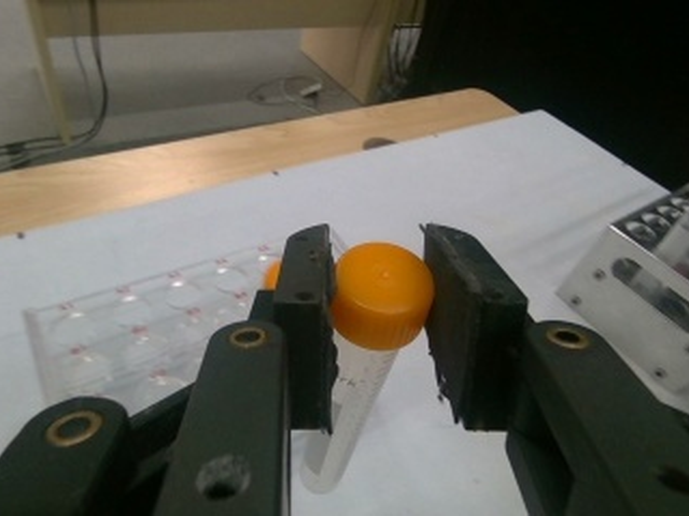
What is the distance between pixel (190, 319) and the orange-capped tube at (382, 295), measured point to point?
145 mm
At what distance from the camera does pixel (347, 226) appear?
384 mm
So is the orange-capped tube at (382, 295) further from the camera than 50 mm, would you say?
yes
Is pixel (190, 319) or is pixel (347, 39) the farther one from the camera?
pixel (347, 39)
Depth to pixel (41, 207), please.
360 mm
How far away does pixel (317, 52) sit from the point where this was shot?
2213 mm
